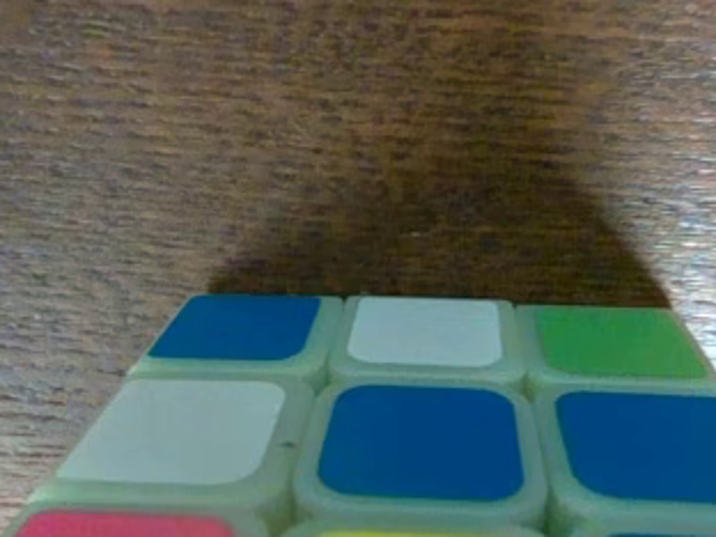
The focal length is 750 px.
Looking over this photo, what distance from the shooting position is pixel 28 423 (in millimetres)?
100

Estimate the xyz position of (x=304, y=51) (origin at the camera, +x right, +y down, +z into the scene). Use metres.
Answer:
(-0.005, -0.022, 0.078)

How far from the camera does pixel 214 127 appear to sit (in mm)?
82

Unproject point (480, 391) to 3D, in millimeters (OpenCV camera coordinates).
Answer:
(11, 11, 64)

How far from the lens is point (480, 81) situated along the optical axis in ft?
0.252

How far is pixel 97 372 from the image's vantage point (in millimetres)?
96

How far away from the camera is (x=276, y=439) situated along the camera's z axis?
0.060 meters

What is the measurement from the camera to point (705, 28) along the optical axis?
2.85 inches

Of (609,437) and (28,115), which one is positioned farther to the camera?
(28,115)

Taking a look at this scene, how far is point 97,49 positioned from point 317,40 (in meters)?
0.024

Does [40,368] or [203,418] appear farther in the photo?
[40,368]

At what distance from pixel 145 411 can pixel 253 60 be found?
38 millimetres

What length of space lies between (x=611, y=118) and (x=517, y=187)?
0.039 feet

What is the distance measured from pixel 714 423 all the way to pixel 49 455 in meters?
0.083

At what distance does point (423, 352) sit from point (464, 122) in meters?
0.025

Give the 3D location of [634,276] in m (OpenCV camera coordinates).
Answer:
(0.031, 0.001, 0.082)

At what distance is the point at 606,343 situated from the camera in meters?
0.074

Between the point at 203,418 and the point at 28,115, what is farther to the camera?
the point at 28,115

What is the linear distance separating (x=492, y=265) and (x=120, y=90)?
0.045 m

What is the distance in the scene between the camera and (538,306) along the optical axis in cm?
8.2

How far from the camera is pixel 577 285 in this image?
83 millimetres
